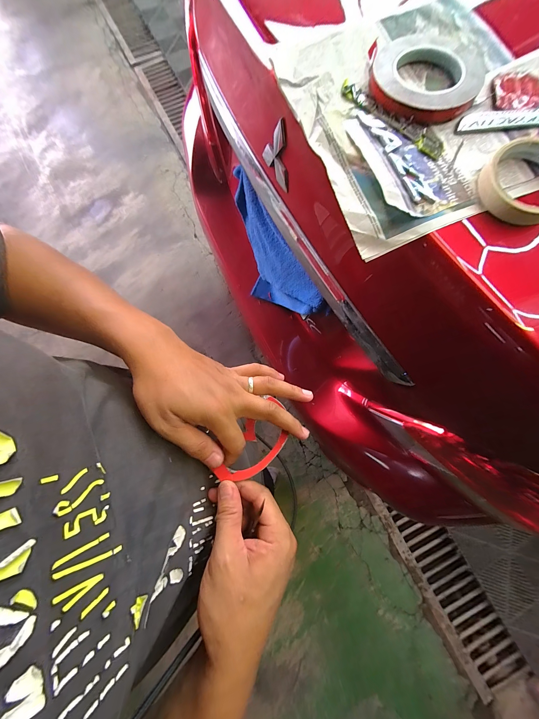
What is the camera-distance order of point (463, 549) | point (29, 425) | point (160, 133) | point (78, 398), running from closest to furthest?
point (29, 425)
point (78, 398)
point (463, 549)
point (160, 133)

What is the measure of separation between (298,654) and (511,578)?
40.34 inches

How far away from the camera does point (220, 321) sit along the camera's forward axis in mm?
1464

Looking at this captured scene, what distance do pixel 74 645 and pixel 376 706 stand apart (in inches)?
64.52

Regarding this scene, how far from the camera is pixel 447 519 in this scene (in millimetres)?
568

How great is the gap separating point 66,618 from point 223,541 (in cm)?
10.6

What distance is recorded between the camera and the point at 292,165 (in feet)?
1.352

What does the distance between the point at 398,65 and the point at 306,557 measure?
1.516 meters

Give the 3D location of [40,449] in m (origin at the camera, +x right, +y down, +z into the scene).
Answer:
(-0.143, 0.056, 0.159)

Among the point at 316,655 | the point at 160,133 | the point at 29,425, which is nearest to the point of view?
the point at 29,425

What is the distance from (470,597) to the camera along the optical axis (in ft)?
3.879

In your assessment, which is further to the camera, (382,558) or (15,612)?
(382,558)

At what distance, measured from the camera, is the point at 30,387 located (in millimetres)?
169

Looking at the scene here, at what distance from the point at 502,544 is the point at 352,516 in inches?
30.72

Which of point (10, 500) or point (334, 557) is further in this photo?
point (334, 557)

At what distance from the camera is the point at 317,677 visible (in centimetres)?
106.1

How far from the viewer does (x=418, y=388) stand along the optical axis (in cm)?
67.4

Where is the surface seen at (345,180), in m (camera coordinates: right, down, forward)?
(0.088, -0.206, 0.293)

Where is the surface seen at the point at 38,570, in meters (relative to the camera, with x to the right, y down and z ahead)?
(-0.126, 0.115, 0.139)

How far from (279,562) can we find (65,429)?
0.648 feet

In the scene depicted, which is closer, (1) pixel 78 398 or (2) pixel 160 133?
(1) pixel 78 398

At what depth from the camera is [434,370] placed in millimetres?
646

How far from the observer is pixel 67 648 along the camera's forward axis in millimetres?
138
